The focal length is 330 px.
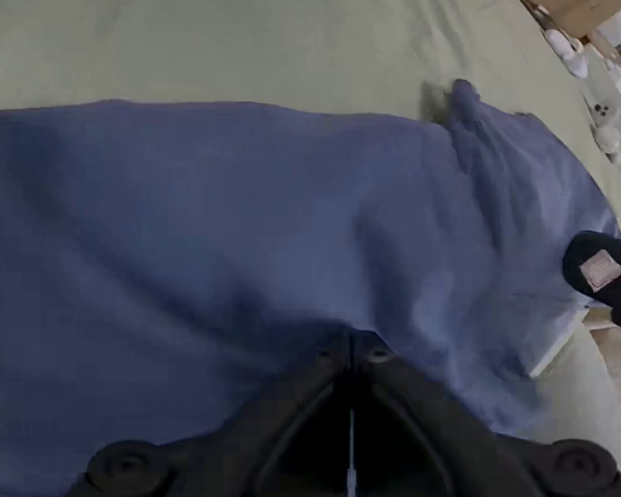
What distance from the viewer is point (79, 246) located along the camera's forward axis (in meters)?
0.102

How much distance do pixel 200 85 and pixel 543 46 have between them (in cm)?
58.2

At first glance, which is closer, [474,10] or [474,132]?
[474,132]

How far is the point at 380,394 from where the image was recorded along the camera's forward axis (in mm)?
78

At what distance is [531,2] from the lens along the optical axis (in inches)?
19.56

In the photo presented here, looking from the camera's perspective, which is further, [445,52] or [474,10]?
[474,10]

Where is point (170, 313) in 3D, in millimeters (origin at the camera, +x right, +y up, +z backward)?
(-52, -25, -114)

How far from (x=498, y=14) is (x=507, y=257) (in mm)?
416

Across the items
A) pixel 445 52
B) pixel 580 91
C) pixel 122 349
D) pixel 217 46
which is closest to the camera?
pixel 122 349

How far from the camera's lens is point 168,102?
4.96 inches

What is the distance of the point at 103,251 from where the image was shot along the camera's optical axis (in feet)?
0.341

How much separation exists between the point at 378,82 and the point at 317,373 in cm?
17.0

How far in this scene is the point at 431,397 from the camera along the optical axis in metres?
0.072

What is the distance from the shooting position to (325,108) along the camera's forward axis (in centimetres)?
16.0

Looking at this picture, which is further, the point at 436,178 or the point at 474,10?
the point at 474,10

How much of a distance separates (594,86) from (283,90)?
695 millimetres

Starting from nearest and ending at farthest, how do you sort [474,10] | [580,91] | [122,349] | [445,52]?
1. [122,349]
2. [445,52]
3. [474,10]
4. [580,91]

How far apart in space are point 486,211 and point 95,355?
19.0cm

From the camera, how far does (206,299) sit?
0.116 meters

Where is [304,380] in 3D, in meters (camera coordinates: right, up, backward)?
(-0.002, -0.036, -0.085)

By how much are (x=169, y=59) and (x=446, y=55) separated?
0.216 metres

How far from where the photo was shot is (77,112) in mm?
105

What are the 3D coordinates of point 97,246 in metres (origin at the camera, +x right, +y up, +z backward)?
(-0.077, -0.002, -0.103)
